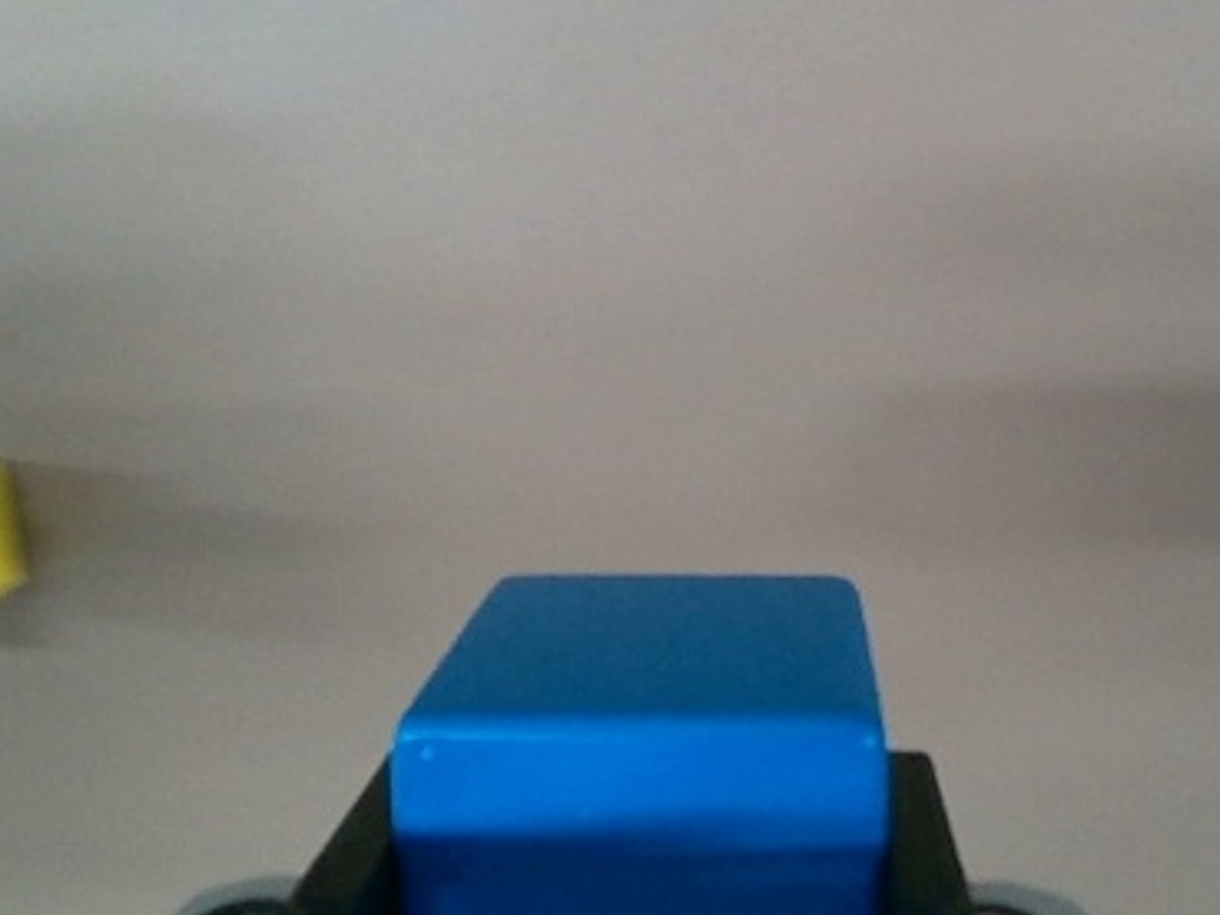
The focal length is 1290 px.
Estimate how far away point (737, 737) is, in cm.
12.9
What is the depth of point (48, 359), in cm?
45.5
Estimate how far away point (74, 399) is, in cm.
45.9
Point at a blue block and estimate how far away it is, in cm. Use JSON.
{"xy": [644, 764], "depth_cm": 12.9}
